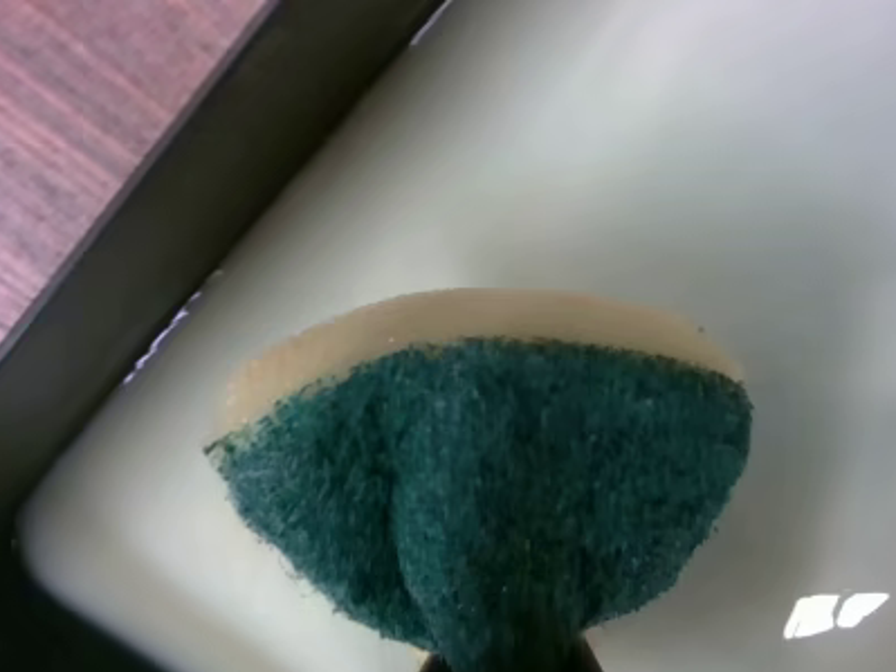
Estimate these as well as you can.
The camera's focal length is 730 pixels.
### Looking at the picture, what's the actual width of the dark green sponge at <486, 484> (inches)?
1.7 inches

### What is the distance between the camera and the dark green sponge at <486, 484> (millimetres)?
77 millimetres

